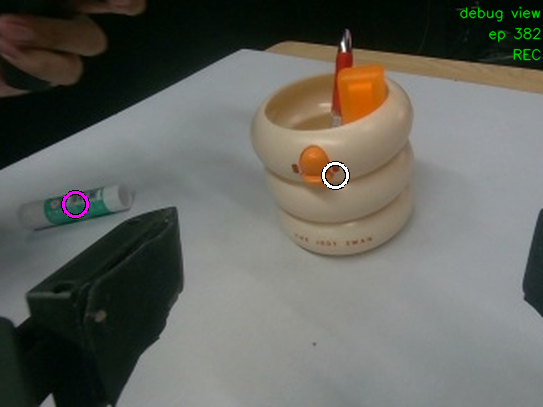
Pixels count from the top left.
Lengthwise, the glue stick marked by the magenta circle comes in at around 10 centimetres.
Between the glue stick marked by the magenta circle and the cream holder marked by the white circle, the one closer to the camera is the cream holder.
